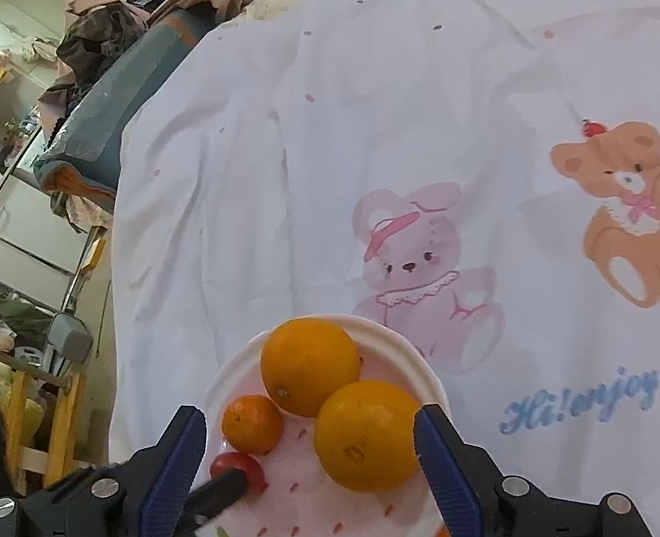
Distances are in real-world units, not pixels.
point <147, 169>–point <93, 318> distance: 169 cm
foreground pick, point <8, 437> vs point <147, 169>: point <147, 169>
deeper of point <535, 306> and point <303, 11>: point <303, 11>
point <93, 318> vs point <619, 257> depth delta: 157 cm
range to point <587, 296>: 18 cm
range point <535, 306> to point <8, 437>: 176 cm
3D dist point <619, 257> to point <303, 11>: 59 cm
